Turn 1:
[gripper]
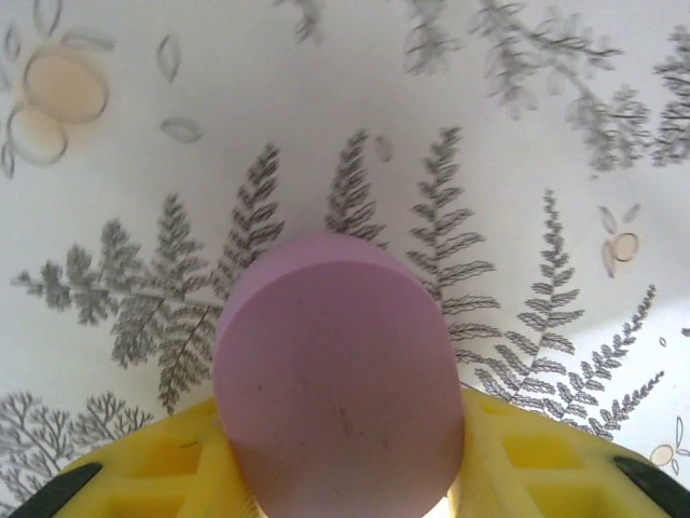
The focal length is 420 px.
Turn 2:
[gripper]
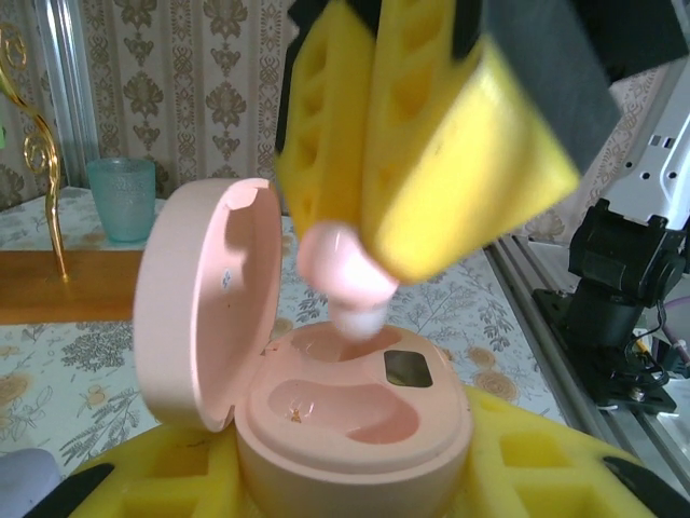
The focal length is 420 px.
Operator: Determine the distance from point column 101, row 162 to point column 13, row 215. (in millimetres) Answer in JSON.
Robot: {"answer_mm": 179}
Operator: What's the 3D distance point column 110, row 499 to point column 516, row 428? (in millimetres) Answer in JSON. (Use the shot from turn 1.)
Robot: {"answer_mm": 61}
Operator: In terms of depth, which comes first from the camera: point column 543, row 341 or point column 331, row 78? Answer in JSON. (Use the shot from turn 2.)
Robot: {"answer": "point column 331, row 78"}
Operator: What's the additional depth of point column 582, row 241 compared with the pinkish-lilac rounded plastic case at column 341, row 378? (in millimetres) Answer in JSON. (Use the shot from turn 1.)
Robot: {"answer_mm": 38}
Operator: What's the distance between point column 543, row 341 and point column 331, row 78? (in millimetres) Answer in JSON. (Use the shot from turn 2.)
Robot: {"answer_mm": 436}
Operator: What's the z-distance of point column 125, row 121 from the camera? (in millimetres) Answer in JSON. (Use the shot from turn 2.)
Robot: {"answer_mm": 718}
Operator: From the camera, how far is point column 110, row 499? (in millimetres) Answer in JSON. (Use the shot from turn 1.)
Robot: {"answer_mm": 55}
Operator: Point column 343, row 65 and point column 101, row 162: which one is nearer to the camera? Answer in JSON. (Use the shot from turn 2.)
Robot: {"answer": "point column 343, row 65"}
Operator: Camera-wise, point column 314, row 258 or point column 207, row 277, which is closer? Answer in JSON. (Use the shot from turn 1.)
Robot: {"answer": "point column 314, row 258"}
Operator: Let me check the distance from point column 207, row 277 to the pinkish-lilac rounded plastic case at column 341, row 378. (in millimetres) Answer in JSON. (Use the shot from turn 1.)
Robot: {"answer_mm": 38}
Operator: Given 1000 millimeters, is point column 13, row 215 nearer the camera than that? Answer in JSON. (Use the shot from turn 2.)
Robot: {"answer": true}
